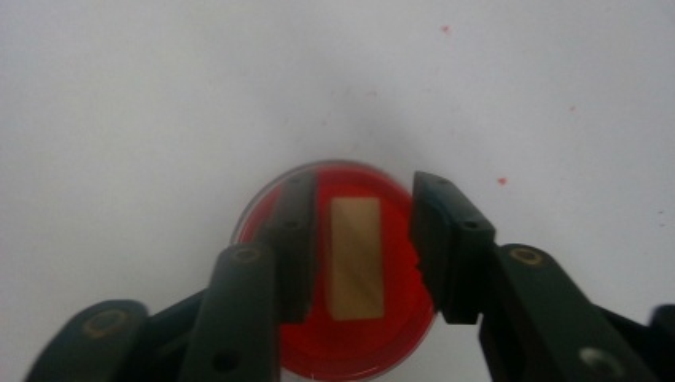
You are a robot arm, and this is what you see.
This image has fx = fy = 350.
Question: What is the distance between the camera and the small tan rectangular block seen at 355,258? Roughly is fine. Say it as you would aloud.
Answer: Twelve centimetres.

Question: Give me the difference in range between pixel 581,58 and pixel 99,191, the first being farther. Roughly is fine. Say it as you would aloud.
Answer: Five centimetres.

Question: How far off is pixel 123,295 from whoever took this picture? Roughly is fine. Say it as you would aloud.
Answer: Twelve centimetres.

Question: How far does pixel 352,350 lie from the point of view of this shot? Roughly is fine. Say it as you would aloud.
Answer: Twelve centimetres.

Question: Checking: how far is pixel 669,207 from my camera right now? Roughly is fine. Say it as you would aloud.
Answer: Seventeen centimetres.

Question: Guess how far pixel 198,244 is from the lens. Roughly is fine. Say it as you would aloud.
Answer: Thirteen centimetres.

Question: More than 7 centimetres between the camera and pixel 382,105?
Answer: Yes.

